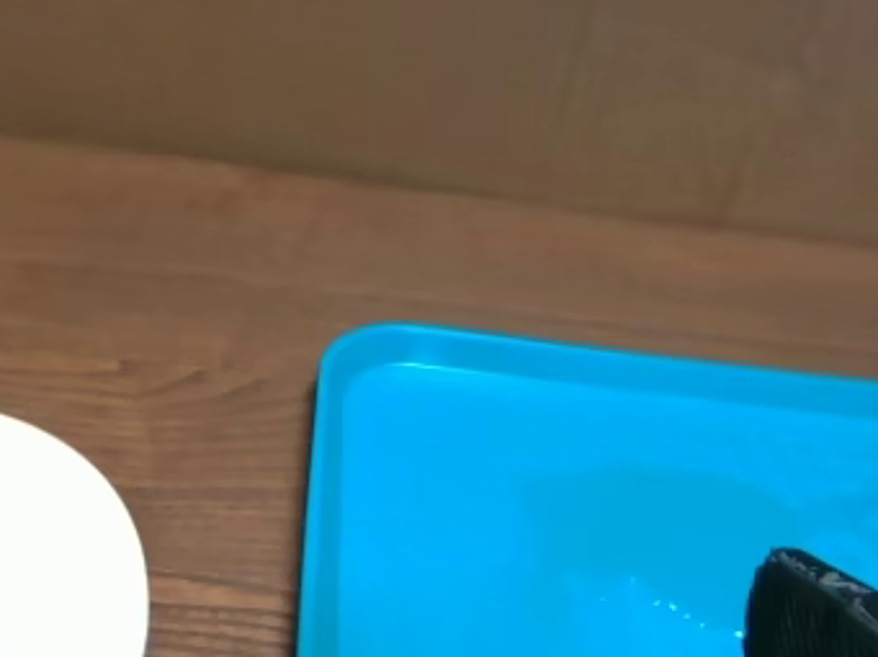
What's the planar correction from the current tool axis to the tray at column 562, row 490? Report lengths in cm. 9.2 right and 16.0 down
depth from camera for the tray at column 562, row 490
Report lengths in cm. 35.5
